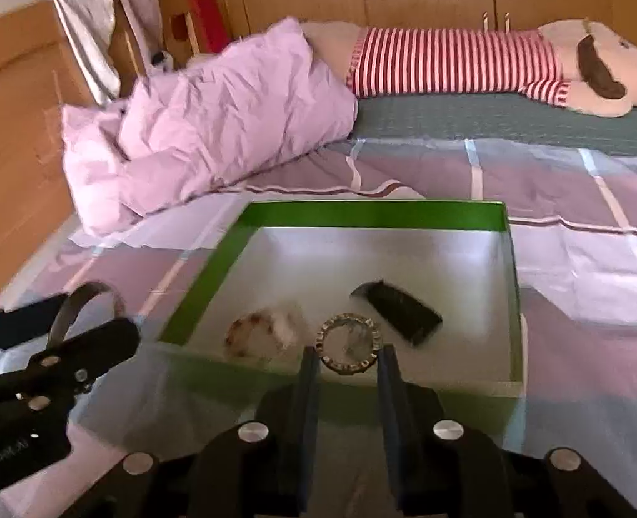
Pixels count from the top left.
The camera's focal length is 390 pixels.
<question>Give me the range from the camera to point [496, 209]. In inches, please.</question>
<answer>13.3 in</answer>
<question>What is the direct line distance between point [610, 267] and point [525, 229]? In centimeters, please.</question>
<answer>11.4 cm</answer>
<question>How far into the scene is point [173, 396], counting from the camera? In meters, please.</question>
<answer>0.327 m</answer>
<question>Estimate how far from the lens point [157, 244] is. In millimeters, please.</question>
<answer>539 mm</answer>
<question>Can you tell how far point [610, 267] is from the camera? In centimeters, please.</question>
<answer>32.9 cm</answer>
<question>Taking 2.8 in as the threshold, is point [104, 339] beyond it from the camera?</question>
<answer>Yes</answer>
